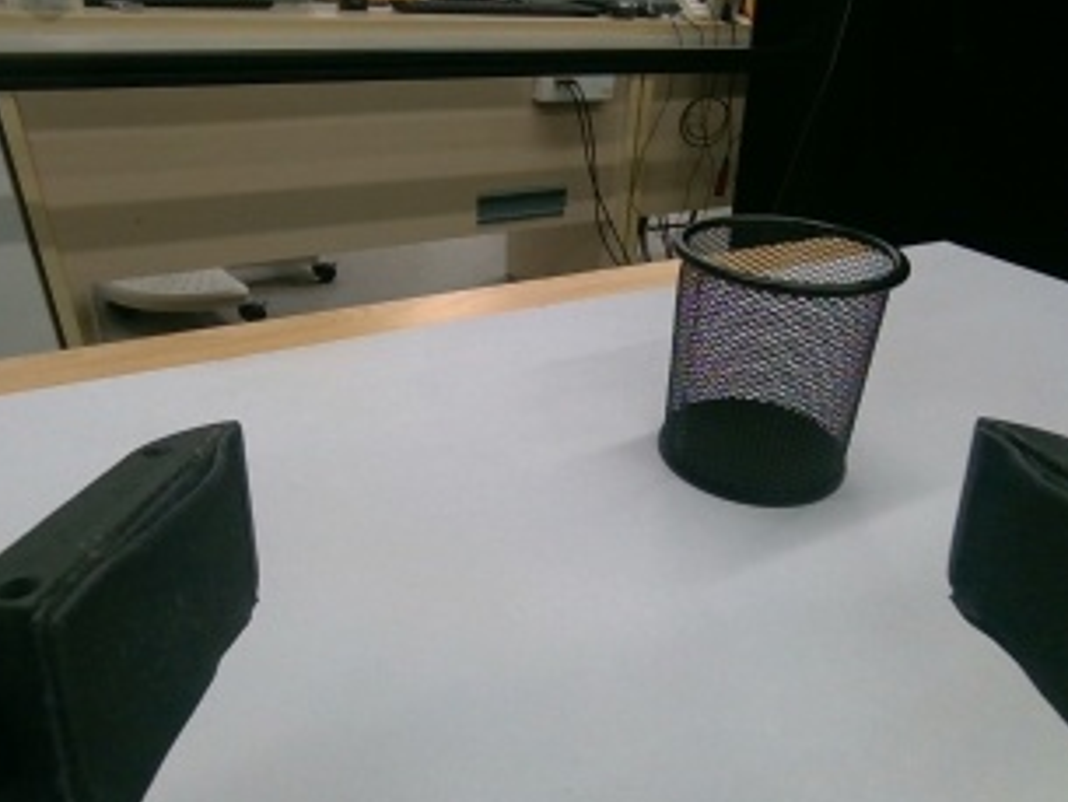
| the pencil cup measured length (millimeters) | 124 |
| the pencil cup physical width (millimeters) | 76 |
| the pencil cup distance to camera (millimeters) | 283 |
